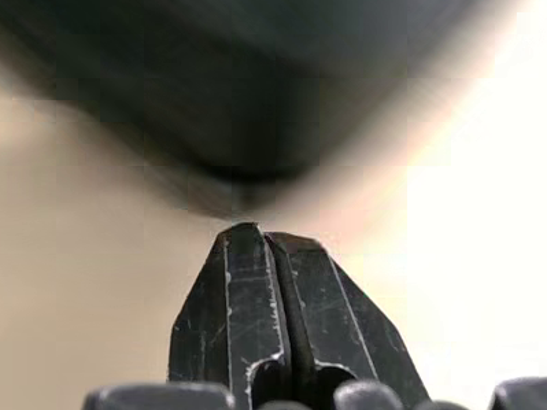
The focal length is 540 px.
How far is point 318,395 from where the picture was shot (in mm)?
64

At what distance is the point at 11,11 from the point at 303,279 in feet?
0.33

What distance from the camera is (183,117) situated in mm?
121

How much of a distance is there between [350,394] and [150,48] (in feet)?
0.30

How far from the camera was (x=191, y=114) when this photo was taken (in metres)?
0.12

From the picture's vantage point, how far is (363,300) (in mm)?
74

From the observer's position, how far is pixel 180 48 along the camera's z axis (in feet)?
0.39

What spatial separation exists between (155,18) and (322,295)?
7.7 centimetres

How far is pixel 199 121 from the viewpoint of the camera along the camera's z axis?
12.0cm

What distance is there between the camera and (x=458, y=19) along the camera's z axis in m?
0.15

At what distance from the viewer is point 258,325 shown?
67 millimetres

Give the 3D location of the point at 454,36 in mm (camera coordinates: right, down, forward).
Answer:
(51, -48, 161)

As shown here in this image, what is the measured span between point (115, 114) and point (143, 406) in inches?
3.40

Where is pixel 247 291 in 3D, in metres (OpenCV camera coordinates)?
(-0.003, 0.011, 0.072)

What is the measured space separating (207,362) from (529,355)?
94mm

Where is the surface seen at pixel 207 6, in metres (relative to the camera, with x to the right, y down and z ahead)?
(-0.014, -0.042, 0.116)

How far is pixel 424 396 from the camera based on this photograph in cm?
6.2
